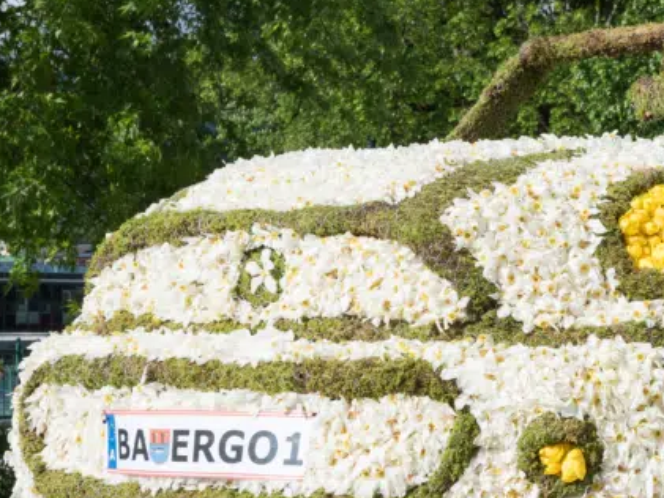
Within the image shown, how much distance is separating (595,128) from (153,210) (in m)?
11.9

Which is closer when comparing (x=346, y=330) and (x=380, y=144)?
(x=346, y=330)

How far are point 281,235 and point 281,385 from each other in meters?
0.31

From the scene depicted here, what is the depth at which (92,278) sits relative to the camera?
3128 millimetres

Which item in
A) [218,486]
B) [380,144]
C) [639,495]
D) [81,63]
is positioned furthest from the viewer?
[380,144]

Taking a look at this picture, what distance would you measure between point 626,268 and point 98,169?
341 inches

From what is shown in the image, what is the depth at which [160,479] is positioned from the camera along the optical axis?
2.81m

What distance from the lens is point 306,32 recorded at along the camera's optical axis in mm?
13646

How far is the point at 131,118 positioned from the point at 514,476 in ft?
28.5

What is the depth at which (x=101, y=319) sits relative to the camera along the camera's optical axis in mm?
3067

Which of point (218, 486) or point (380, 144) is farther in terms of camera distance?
point (380, 144)

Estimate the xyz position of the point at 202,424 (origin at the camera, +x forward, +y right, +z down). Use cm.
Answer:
(276, -24, 33)

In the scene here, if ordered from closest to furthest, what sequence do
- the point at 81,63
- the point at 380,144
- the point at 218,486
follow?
the point at 218,486 → the point at 81,63 → the point at 380,144

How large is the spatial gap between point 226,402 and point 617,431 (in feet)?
2.54

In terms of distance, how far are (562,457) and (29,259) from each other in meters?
8.78

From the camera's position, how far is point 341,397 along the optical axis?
102 inches

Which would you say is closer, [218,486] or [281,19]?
[218,486]

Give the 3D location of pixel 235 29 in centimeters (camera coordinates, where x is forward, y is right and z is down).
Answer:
(1272, -79, -183)

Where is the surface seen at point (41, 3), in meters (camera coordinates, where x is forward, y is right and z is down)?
(10.69, -1.99, -1.69)

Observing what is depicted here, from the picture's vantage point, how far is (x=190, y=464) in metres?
2.77

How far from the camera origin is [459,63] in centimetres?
1972

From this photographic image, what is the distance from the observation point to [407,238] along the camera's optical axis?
8.63 feet

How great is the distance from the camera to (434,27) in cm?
2101
